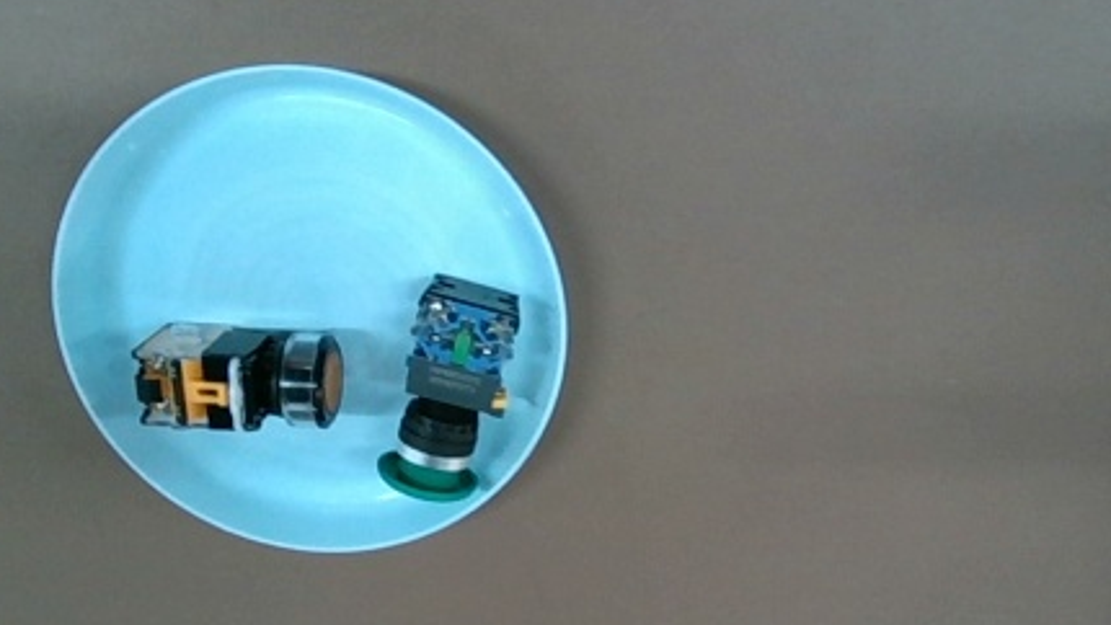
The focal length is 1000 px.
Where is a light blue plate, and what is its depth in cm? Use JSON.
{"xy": [288, 197], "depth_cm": 36.4}
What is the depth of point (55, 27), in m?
0.343
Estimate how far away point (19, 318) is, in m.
0.381
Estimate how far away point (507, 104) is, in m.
0.354
